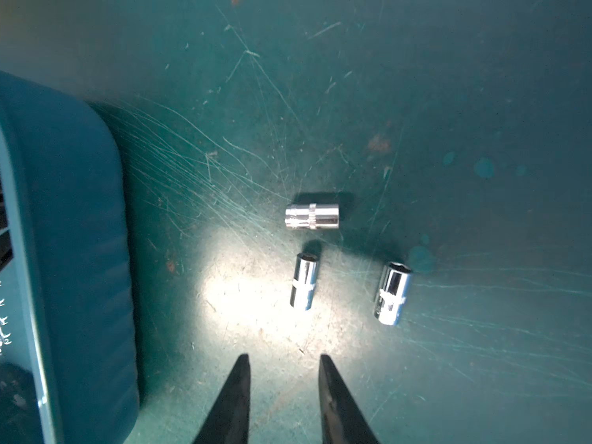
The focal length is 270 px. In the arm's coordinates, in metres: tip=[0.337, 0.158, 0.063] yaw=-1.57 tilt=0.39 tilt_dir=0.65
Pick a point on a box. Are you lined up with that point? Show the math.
Box: pixel (72, 245)
Spot straight below the gripper: (302, 310)
Gap right in the image ≈ -0.099 m
Gap up in the image ≈ 0.038 m
Image right, in the arm's axes = (cos(yaw), sin(yaw)) = (cos(-1.57), sin(-1.57)) = (0.001, -1.000)
Image up, in the arm's axes = (-sin(yaw), cos(yaw)) = (1.000, 0.001)
Move = gap right · image right + gap up · image up = -0.099 · (0.001, -1.000) + 0.038 · (1.000, 0.001) = (0.038, 0.099) m
Target = tip + move = (0.337, 0.158) + (0.038, 0.099) = (0.375, 0.257) m
Length of the move = √(0.038² + 0.099²) = 0.106 m
Lined up (within 0.02 m)? 0.106 ≥ 0.02, so no
